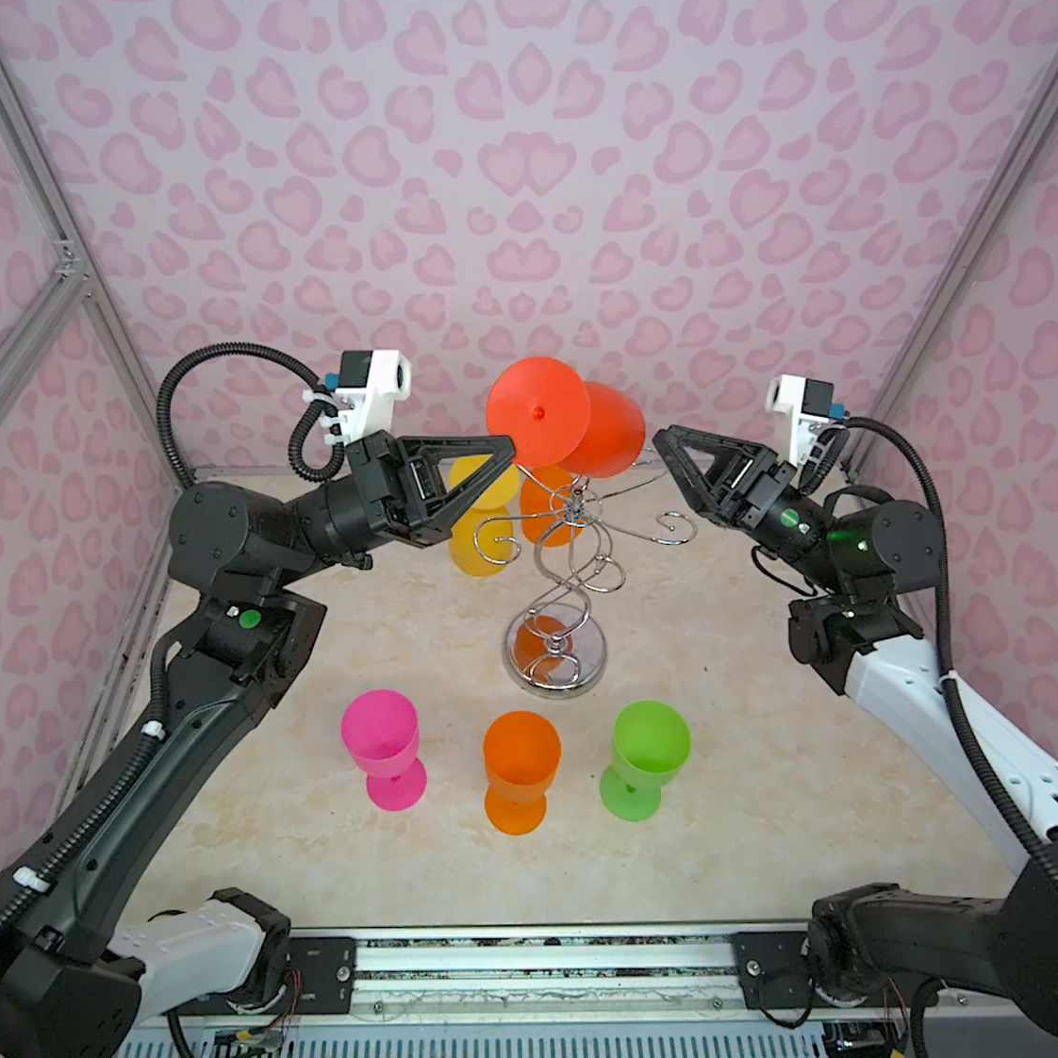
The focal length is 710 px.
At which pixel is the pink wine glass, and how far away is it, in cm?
(380, 729), 79.2 cm
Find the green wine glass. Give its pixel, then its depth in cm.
(652, 745), 80.7 cm
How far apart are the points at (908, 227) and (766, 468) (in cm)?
61.2
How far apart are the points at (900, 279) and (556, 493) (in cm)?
64.8
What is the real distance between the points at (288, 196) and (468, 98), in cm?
25.8
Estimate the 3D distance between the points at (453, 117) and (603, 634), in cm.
69.5
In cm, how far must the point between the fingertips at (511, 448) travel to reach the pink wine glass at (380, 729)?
43.3
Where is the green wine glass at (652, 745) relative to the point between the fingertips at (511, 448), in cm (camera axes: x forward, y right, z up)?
31.5, 17.5, -30.4
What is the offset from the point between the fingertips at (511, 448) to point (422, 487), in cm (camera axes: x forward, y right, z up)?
-0.2, -6.2, -2.7
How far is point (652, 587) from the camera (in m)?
1.073
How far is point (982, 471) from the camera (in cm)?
97.4
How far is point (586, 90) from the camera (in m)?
0.827
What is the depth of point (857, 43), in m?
0.787
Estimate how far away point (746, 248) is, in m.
0.972
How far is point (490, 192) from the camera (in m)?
0.915
